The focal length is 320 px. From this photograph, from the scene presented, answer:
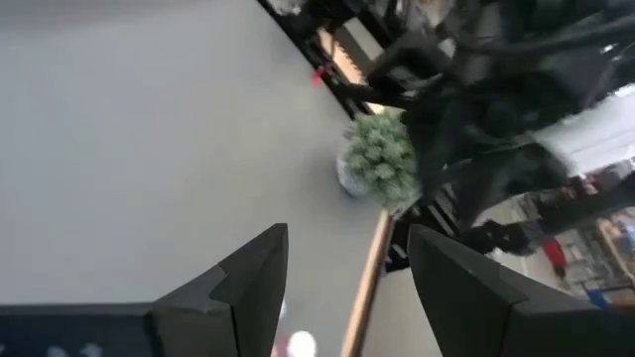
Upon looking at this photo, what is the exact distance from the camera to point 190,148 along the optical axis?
1.155 feet

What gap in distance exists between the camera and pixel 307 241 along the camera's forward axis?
0.422 metres

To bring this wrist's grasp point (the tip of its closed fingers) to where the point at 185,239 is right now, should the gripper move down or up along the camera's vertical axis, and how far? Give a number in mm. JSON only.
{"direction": "down", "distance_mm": 37}

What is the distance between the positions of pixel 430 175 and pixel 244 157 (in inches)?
9.73

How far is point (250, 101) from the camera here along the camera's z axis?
45.1cm

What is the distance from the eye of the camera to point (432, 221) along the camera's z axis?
719mm

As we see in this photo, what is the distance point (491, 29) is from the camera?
10.40 inches

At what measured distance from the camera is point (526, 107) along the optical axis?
23.6 centimetres

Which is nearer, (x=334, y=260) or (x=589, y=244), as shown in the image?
(x=334, y=260)

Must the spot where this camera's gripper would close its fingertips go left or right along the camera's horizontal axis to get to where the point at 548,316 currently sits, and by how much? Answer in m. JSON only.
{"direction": "right", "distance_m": 0.026}

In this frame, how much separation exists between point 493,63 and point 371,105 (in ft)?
1.438

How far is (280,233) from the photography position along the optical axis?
95mm

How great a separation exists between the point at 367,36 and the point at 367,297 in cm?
69.7

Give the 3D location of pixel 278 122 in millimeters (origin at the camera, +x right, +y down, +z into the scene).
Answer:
(-62, -87, 475)

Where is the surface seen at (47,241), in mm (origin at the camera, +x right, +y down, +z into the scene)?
(-201, 44, 233)

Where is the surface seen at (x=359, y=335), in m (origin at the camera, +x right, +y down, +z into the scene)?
(0.052, 0.203, 0.420)

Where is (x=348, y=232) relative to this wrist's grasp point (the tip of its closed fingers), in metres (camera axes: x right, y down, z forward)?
(0.033, 0.059, 0.381)

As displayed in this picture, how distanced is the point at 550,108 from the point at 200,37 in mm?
410

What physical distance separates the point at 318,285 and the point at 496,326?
1.187 feet

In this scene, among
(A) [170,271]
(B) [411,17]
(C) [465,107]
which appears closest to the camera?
(C) [465,107]

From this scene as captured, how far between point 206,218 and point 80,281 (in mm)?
118

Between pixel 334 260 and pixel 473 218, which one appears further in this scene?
pixel 334 260

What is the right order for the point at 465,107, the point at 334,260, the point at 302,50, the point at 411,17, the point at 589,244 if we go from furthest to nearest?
1. the point at 589,244
2. the point at 411,17
3. the point at 302,50
4. the point at 334,260
5. the point at 465,107

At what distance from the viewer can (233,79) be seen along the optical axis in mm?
443

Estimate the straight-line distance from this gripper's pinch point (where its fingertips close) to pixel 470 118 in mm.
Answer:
183

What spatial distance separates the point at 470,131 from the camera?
252 mm

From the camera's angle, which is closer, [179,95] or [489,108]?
[489,108]
